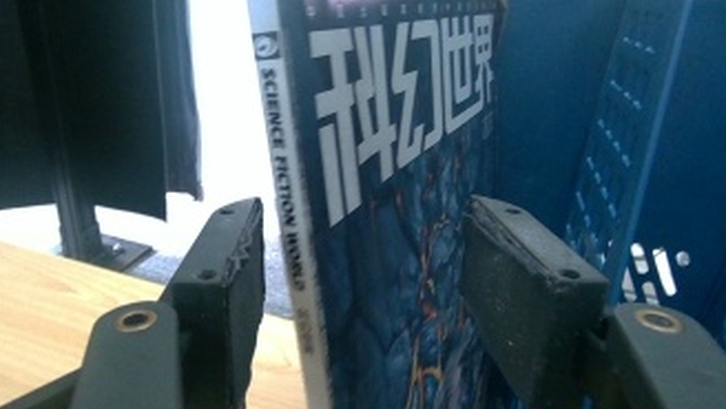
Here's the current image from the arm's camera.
[INFO] camera proximity the surface at (572, 405) vs the magazine at (388, 231): surface at (572, 405)
[INFO] depth of the surface at (375, 69) (mm): 119
[INFO] Euclidean the magazine at (388, 231)–the surface at (375, 69) (mm): 43
[INFO] 3D distance between the surface at (408, 45) and the surface at (499, 337) (mm): 84
[INFO] distance from the surface at (164, 202) to the surface at (572, 405) (mm): 1450
[INFO] depth at the surface at (164, 202) (mm): 1388
